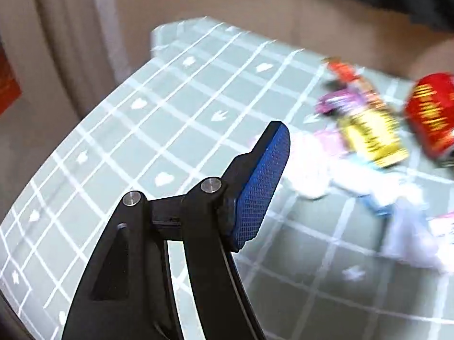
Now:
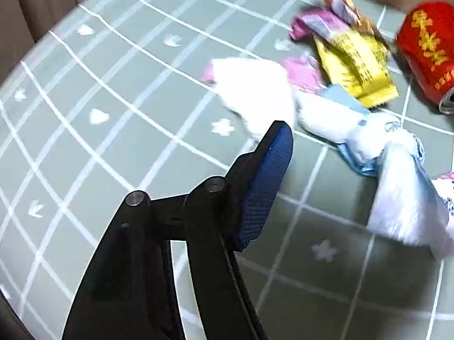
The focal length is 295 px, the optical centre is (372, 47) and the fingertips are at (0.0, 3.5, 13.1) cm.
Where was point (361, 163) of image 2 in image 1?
[379, 209]
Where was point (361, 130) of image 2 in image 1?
[378, 183]
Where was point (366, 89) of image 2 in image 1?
[381, 153]
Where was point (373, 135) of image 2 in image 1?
[386, 187]
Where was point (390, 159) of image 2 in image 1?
[400, 201]
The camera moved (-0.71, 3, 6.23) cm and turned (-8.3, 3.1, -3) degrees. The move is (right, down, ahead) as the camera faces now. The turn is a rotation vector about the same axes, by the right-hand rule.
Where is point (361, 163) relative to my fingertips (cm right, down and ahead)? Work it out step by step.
In image 1: (379, 209)
Lens distortion: too large to triangulate
Estimated depth ≈ 17.5 cm
Right of the camera ≈ -0.7 cm
Down from the camera ≈ 7.3 cm
From the fingertips = (right, down, depth) − fingertips = (-0.7, 7.3, 17.5) − (0.0, 3.5, 13.1) = (-0.7, 3.8, 4.4) cm
If I closed now, would that point be between the fingertips? no
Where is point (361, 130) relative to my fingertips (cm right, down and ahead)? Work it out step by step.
In image 1: (378, 183)
Lens distortion: too large to triangulate
Estimated depth ≈ 17.6 cm
Right of the camera ≈ -0.7 cm
Down from the camera ≈ 5.1 cm
From the fingertips = (right, down, depth) − fingertips = (-0.7, 5.1, 17.6) − (0.0, 3.5, 13.1) = (-0.7, 1.6, 4.5) cm
If I closed now, would that point be between the fingertips? no
